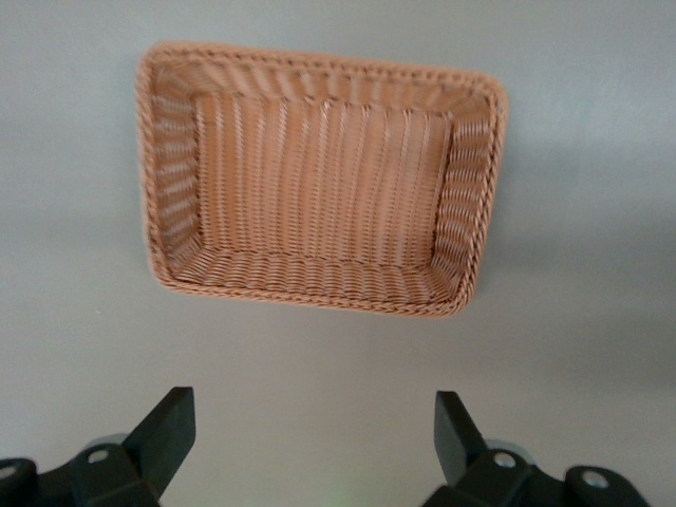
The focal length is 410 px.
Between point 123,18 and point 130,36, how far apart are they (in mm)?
17

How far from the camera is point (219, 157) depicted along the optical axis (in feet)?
1.475

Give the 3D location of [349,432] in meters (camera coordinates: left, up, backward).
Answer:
(-0.011, -0.243, -0.568)

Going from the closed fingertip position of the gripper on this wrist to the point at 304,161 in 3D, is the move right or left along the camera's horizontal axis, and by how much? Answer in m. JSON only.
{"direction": "left", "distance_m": 0.030}

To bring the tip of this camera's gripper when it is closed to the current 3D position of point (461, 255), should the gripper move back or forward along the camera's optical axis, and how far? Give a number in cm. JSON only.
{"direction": "forward", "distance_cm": 27.5}

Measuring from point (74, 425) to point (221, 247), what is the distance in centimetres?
35.2

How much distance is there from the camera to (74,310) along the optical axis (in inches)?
20.31

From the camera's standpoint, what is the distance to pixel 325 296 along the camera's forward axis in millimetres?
443

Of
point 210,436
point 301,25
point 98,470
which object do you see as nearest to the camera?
point 98,470

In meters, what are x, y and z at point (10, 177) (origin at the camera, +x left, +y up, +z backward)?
(0.379, 0.092, -0.465)

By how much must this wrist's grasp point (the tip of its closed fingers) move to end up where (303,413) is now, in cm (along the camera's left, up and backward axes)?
(4.1, -15.1, -39.5)

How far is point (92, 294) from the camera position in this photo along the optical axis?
1.670 ft

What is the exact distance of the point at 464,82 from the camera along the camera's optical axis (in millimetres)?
369

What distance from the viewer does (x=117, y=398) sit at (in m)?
0.557

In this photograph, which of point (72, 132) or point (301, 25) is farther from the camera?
point (72, 132)

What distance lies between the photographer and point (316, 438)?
0.573m

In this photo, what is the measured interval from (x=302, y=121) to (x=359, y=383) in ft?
1.106

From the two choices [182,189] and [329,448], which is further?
[329,448]

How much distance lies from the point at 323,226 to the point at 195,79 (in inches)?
7.86

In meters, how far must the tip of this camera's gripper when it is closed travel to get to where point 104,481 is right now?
0.082

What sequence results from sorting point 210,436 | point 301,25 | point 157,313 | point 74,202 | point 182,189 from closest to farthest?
1. point 301,25
2. point 182,189
3. point 74,202
4. point 157,313
5. point 210,436

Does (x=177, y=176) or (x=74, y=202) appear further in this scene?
(x=74, y=202)

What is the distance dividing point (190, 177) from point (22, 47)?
8.32 inches

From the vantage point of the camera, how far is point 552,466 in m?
0.579

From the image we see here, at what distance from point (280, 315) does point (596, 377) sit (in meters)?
0.422

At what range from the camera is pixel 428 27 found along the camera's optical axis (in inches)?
16.18

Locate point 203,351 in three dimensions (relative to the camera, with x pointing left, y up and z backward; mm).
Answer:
(180, -122, -533)
